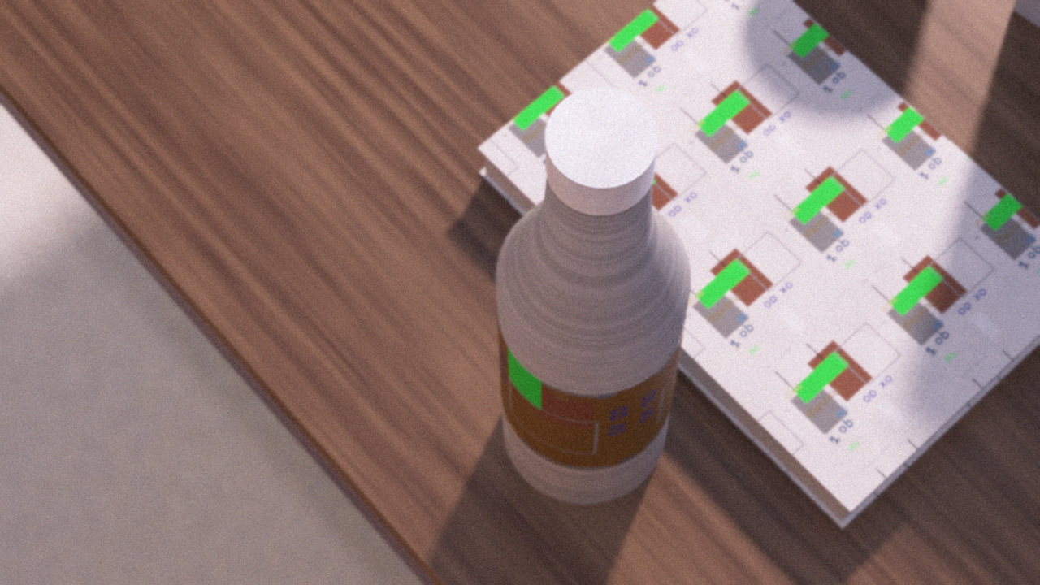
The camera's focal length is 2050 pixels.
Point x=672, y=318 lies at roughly 24 inches from the camera.
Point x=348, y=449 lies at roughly 30 inches from the camera.
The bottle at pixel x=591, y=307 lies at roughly 24 inches from the camera.
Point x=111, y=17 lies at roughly 33 inches from the camera.
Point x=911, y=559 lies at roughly 29 inches from the camera.
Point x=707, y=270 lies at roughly 30 inches from the camera.
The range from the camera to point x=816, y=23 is 31 inches.
